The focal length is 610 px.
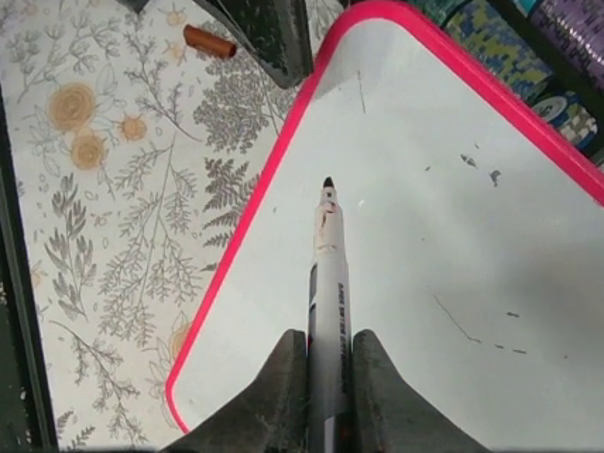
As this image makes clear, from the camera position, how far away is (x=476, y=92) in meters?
0.186

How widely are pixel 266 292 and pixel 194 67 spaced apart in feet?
0.818

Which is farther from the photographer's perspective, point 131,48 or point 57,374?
point 131,48

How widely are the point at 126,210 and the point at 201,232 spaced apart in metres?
0.061

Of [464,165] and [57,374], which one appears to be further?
[57,374]

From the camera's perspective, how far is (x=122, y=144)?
1.545ft

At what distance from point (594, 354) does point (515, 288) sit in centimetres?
3.2

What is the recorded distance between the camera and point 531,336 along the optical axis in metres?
0.199

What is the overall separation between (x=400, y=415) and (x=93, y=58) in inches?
18.48

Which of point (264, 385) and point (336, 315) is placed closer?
point (264, 385)

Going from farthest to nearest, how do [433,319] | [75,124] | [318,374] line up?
1. [75,124]
2. [433,319]
3. [318,374]

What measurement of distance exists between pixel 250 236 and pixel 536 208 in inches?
5.45

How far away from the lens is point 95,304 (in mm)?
445

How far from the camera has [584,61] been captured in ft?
1.182

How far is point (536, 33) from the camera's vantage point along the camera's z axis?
377 millimetres

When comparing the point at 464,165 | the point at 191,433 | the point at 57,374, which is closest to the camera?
the point at 191,433

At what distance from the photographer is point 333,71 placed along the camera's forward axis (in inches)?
8.68

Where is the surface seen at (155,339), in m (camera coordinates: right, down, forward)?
(-0.102, 0.080, 0.430)

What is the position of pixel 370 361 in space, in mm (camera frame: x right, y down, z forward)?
(13, 26, 115)

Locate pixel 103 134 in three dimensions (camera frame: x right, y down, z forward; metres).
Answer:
(-0.150, -0.069, 0.476)

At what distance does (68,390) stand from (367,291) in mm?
285

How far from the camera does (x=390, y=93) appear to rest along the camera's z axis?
209mm

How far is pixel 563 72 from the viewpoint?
14.53 inches
